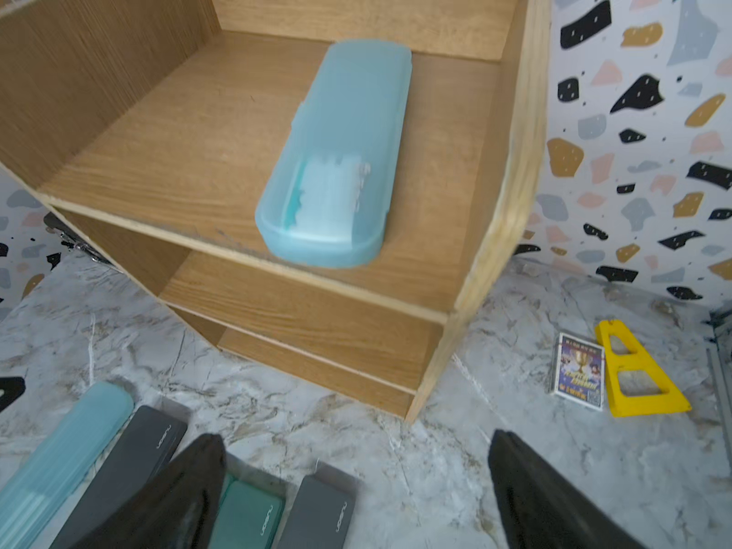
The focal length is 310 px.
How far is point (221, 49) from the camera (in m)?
0.324
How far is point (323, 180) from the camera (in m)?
0.183
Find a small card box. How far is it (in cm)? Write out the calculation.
Pixel: (578, 371)
Endpoints: (575, 402), (584, 339)
Size in the image = sqrt((584 - 575)**2 + (402 - 339)**2) = 64 px
True size ~ 8.9 cm
Depth = focal length * true size / size in the image = 310 * 8.9 / 64 = 43.1 cm
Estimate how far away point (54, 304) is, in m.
0.560
